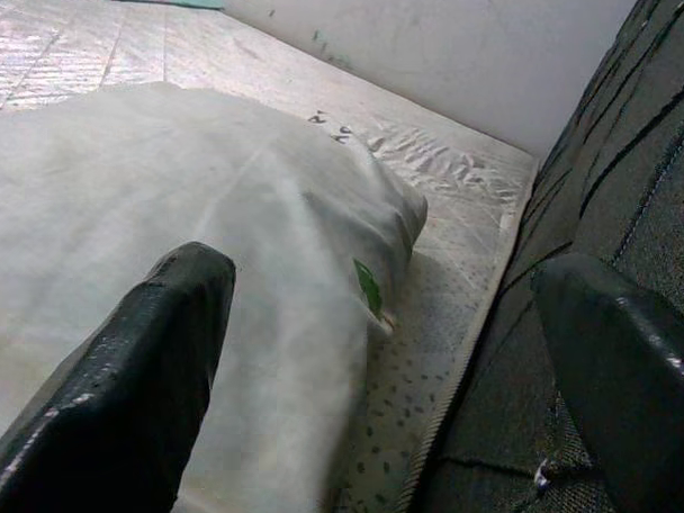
Relative to the camera, is pixel (x=75, y=226) nearer than pixel (x=178, y=268)? No.
Less than 90mm from the camera: is that where pixel (x=307, y=497) is? No.
Is pixel (x=560, y=263) or is pixel (x=518, y=493) the farther one from the camera? Pixel (x=518, y=493).
Please tell me the depth of pixel (x=39, y=350) as seen from the camera. About 157mm.
what depth is pixel (x=480, y=146) at About 1150mm.
How far off is pixel (x=178, y=268) from pixel (x=75, y=226)? About 148mm.
